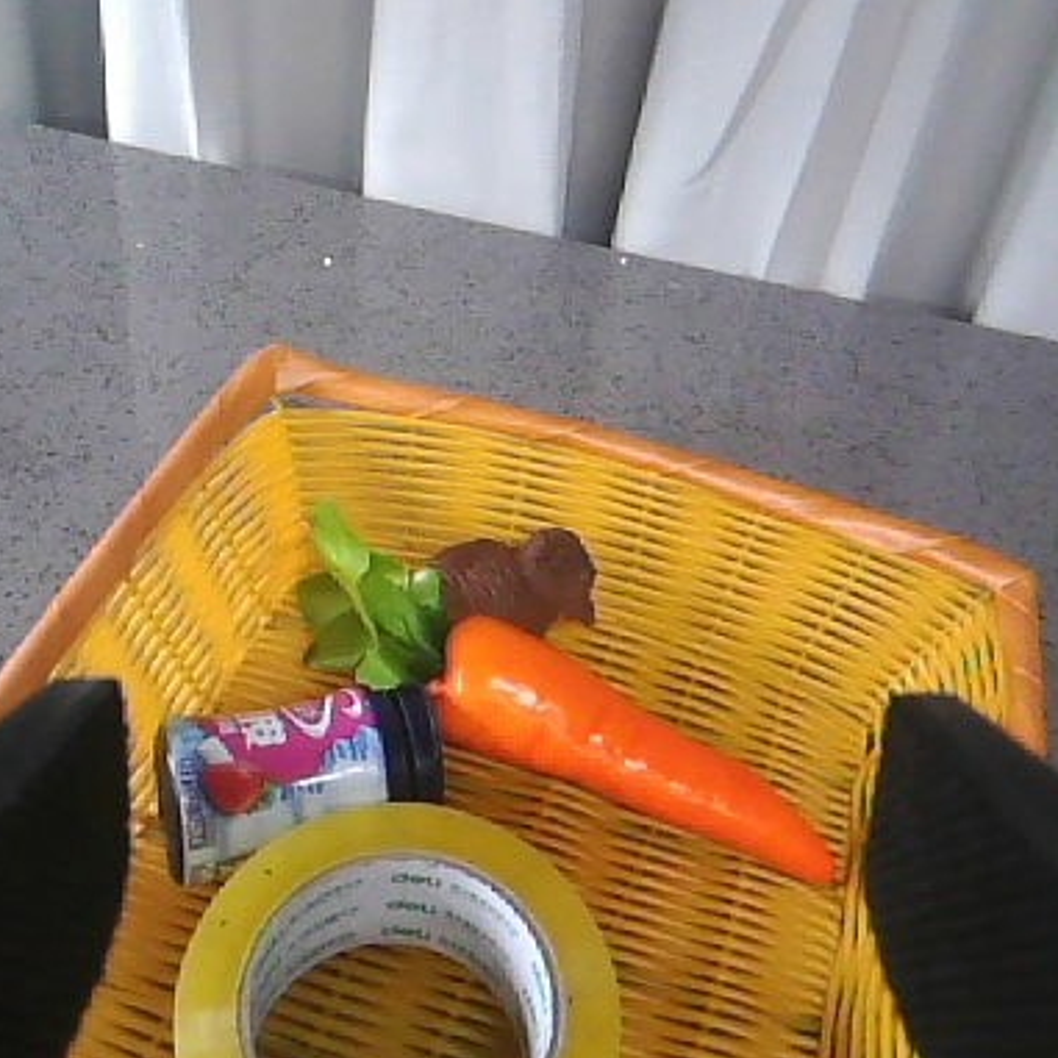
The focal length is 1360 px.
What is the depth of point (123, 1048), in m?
0.362
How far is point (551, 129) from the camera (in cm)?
64.5
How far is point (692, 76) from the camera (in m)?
0.615
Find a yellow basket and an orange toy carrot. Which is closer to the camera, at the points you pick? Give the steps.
Yellow basket: pixel (770, 609), depth ~ 48.5 cm
Orange toy carrot: pixel (523, 703), depth ~ 41.5 cm
Compare the depths: 41.5 < 48.5
Closer: orange toy carrot
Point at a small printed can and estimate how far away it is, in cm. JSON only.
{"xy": [240, 776], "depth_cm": 38.5}
